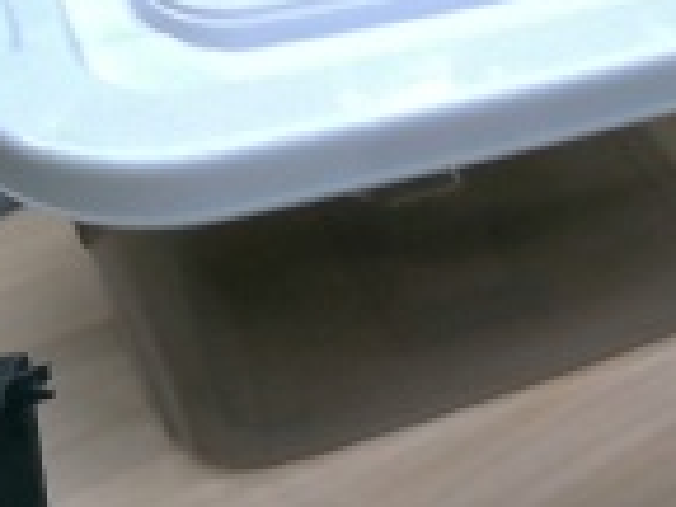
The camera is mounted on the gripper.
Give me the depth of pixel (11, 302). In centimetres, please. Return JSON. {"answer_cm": 31.8}
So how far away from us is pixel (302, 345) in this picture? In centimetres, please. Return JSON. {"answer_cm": 23.3}
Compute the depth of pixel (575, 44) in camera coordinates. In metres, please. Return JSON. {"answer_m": 0.183}
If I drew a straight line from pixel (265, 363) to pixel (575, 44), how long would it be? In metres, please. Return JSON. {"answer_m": 0.101}
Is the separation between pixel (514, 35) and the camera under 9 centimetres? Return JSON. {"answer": false}
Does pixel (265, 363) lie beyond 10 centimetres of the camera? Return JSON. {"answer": true}
